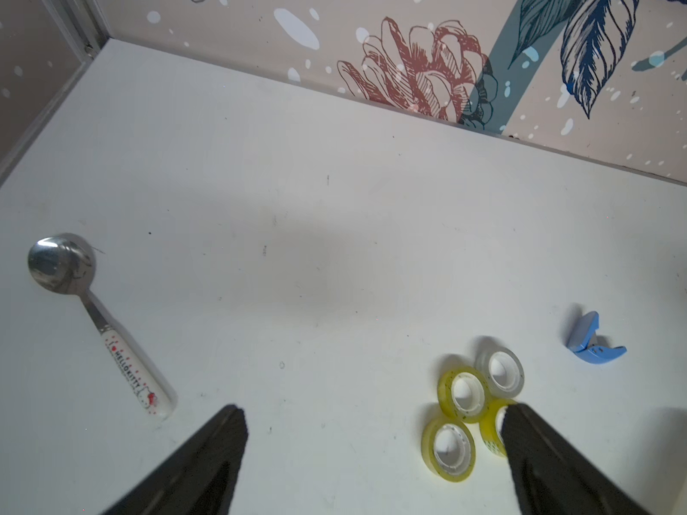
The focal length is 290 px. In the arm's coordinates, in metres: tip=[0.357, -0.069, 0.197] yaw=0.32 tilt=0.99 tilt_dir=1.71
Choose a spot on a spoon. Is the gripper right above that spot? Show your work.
Spoon: pixel (103, 325)
Going straight down, the gripper lands at: (322, 419)
Error right in the picture ≈ -0.187 m
Error up in the picture ≈ 0.065 m
Picture right, in the arm's axes = (cos(yaw), sin(yaw)) = (cos(0.32), sin(0.32)) = (0.949, 0.315)
Picture up, in the arm's axes = (-sin(yaw), cos(yaw)) = (-0.315, 0.949)
Move = error right × picture right + error up × picture up = -0.187 × (0.949, 0.315) + 0.065 × (-0.315, 0.949) = (-0.198, 0.003) m
Goal = tip + move = (0.357, -0.069) + (-0.198, 0.003) = (0.159, -0.066) m
Distance to move = √((-0.198)² + 0.003²) = 0.198 m
Lined up (within 0.02 m)? 0.198 ≥ 0.02, so no
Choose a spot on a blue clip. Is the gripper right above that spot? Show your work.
Blue clip: pixel (594, 344)
Going straight down, the gripper lands at: (322, 419)
Error right in the picture ≈ 0.308 m
Error up in the picture ≈ 0.071 m
Picture right, in the arm's axes = (cos(yaw), sin(yaw)) = (cos(0.32), sin(0.32)) = (0.949, 0.315)
Picture up, in the arm's axes = (-sin(yaw), cos(yaw)) = (-0.315, 0.949)
Move = error right × picture right + error up × picture up = 0.308 × (0.949, 0.315) + 0.071 × (-0.315, 0.949) = (0.270, 0.164) m
Goal = tip + move = (0.357, -0.069) + (0.270, 0.164) = (0.627, 0.095) m
Distance to move = √(0.270² + 0.164²) = 0.316 m
Lined up (within 0.02 m)? 0.316 ≥ 0.02, so no
